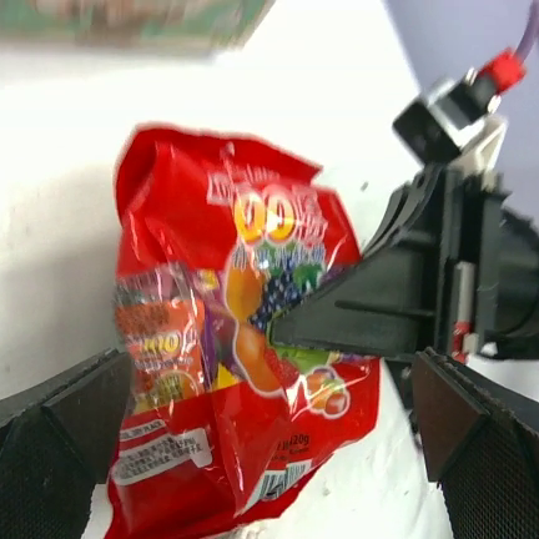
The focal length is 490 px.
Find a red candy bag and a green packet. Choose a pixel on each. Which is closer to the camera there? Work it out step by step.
Red candy bag: pixel (232, 421), depth ~ 18.5 cm
Green packet: pixel (175, 24), depth ~ 27.6 cm
Comparison: 18.5 < 27.6
Closer to the camera: red candy bag
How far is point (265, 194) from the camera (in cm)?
22.5
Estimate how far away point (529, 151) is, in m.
0.638
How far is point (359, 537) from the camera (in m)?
0.363
